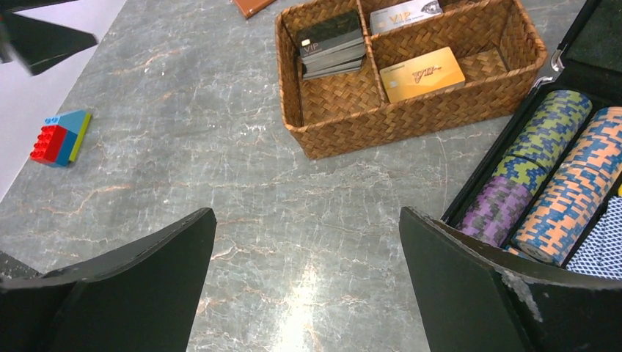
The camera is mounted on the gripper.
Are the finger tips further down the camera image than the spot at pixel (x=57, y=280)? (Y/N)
N.
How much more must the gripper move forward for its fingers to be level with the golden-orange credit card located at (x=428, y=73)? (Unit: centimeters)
24.6 centimeters or so.
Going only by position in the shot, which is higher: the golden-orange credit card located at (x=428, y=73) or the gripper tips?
In the shot, the golden-orange credit card located at (x=428, y=73) appears higher than the gripper tips.
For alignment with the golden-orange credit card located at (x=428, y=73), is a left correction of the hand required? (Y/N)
N.
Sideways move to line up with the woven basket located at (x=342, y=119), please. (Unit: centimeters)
Just about 3.5 centimeters right.
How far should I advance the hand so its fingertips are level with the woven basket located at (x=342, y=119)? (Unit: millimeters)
Approximately 172 millimeters.
